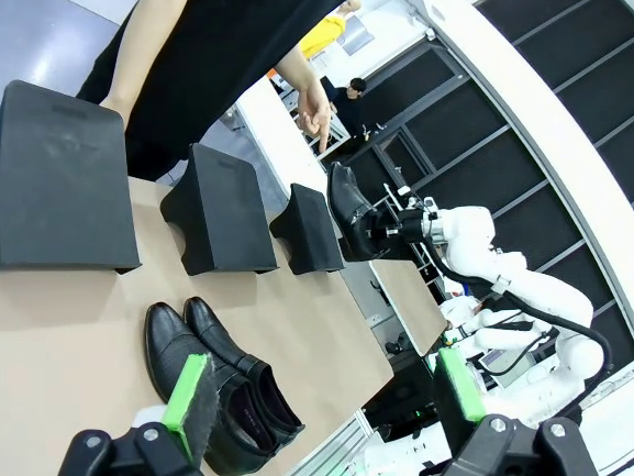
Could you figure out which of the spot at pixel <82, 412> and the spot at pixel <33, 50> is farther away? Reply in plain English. My answer is the spot at pixel <33, 50>.
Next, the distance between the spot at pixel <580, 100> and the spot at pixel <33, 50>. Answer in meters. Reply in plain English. Looks like 4.71 metres.
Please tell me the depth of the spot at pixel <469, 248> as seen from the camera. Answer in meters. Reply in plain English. 0.89 metres.
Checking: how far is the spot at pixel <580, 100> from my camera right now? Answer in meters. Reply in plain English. I'd say 3.44 metres.
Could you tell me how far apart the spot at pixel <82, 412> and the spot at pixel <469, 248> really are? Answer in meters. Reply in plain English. That's roughly 0.83 metres.
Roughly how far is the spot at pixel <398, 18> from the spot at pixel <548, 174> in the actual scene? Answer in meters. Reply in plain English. Straight line: 2.65 metres.
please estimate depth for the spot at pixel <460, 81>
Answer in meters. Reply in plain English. It's 4.43 metres away.
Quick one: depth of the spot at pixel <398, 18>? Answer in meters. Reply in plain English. 4.45 metres.
